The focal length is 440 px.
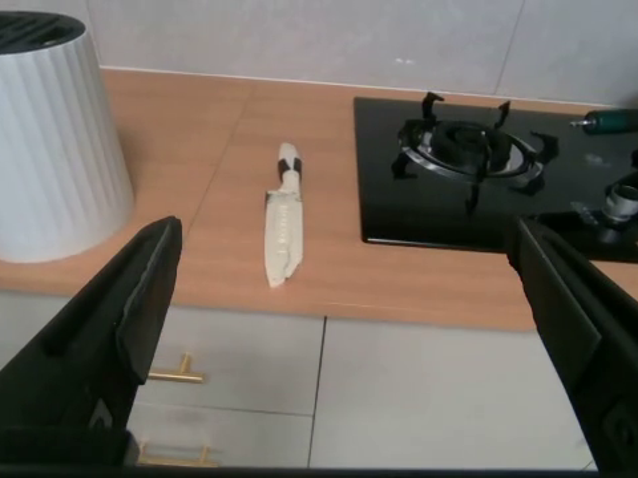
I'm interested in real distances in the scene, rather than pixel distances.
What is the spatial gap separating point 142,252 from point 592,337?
0.099 metres

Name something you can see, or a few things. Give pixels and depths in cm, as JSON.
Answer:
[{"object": "black gas hob", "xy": [515, 167], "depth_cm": 63.8}, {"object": "white ribbed cylindrical knife holder", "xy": [16, 133], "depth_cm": 34.9}]

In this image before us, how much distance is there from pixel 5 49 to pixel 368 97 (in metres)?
0.601

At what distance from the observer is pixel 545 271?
105 mm

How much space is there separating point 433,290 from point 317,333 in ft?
0.473

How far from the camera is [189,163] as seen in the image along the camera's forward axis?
1.925 feet

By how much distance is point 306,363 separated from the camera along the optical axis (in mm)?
548

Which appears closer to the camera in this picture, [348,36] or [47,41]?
[47,41]

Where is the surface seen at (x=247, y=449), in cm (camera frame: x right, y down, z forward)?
(-12.2, 36.1, 73.6)

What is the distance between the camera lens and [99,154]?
0.415m

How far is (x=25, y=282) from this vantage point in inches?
16.48

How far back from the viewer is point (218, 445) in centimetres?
72.3

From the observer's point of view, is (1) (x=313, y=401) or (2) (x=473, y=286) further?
(1) (x=313, y=401)

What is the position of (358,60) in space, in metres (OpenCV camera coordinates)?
(0.079, -0.363, 0.877)

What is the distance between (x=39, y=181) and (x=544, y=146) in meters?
0.693

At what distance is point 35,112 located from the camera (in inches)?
13.69

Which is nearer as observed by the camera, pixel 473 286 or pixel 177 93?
pixel 473 286

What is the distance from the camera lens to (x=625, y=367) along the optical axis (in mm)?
78
